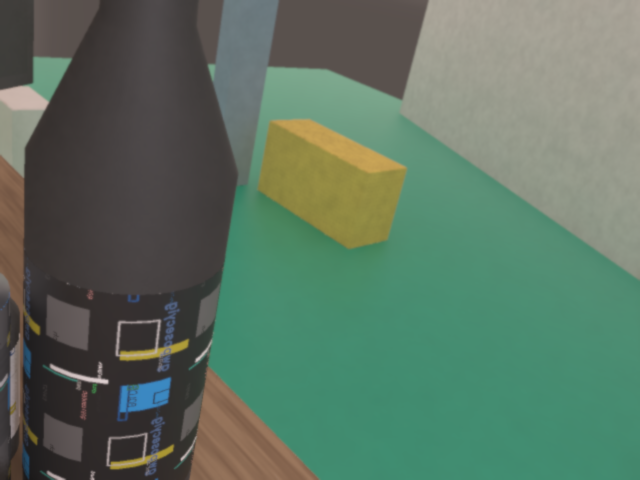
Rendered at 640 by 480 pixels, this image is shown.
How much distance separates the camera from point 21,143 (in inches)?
89.52

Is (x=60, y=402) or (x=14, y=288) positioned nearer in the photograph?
(x=60, y=402)

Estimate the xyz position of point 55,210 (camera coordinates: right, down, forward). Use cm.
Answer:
(-8.7, -1.0, 20.5)

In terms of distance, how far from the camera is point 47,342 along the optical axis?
0.228 metres

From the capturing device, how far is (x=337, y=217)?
8.644 feet

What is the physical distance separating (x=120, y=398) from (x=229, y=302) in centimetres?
184.9

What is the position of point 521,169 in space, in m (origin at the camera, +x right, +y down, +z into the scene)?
(1.215, -0.425, 3.777)

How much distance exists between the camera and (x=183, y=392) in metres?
0.253

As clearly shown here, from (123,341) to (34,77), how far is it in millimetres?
4218

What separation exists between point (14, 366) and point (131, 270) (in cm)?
13.5

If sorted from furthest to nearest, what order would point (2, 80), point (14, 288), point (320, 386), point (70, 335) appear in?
1. point (320, 386)
2. point (2, 80)
3. point (14, 288)
4. point (70, 335)

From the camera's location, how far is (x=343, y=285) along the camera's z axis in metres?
2.330

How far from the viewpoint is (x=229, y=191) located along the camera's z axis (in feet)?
0.747

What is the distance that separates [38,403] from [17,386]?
0.083 meters

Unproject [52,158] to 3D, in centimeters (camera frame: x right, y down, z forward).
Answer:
(-8.6, -2.6, 20.2)

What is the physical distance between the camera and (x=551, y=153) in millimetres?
3548

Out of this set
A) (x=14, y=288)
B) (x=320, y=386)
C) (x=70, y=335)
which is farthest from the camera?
(x=320, y=386)

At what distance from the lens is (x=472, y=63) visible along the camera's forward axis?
427.1cm

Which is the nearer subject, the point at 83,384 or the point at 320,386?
the point at 83,384

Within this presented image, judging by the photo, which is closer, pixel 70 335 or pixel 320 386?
pixel 70 335

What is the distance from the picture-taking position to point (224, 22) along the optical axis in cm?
265.6

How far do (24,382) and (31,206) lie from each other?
0.266 feet

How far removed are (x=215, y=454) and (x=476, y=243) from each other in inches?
107.68
